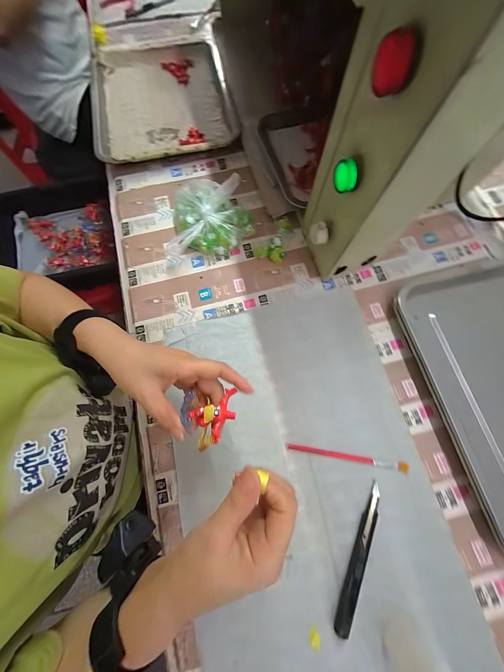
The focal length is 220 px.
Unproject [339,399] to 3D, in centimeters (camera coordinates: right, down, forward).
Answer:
(12.1, 8.7, 29.8)

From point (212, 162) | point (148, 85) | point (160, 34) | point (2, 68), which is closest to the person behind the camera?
point (212, 162)

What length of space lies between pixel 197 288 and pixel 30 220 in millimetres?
716

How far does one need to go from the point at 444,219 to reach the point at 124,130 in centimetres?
61.0

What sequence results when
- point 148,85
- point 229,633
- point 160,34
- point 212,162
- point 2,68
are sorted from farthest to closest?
point 2,68
point 160,34
point 148,85
point 212,162
point 229,633

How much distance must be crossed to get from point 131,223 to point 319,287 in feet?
1.100

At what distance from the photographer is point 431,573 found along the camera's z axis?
0.817 feet

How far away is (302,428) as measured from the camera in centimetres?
28.9

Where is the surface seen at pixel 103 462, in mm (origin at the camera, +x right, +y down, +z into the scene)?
(-165, 140, 239)

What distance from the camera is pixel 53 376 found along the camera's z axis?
217mm

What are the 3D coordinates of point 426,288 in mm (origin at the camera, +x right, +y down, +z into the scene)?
(253, -69, 314)

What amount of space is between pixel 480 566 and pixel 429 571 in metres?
0.059

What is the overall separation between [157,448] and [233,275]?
0.885 ft

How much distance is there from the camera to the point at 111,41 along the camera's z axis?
0.492 meters

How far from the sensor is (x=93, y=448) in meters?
0.222

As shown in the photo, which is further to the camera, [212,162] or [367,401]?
[212,162]

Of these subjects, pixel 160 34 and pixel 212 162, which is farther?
pixel 160 34

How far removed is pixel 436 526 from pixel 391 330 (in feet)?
0.808

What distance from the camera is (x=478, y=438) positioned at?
27.5 cm

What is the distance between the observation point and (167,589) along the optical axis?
0.142m

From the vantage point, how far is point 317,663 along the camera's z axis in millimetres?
227

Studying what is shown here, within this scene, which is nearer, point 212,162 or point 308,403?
point 308,403

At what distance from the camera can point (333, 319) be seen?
32.5cm
